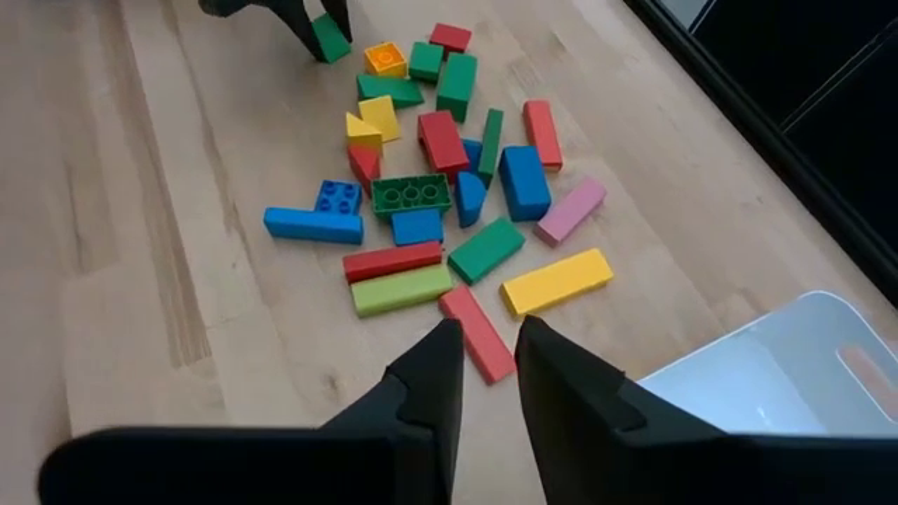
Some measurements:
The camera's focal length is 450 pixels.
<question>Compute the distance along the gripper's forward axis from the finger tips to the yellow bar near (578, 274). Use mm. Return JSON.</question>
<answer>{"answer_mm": 242}</answer>
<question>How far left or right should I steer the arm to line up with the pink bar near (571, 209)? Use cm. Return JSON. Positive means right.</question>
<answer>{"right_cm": 9.3}</answer>
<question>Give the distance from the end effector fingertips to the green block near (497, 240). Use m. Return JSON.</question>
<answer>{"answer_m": 0.268}</answer>
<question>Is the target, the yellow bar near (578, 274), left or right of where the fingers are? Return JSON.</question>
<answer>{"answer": "right"}</answer>
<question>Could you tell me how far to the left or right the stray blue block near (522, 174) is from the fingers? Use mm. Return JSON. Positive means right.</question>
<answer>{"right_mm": 50}</answer>
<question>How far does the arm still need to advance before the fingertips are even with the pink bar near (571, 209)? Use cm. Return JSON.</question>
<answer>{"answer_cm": 28.7}</answer>
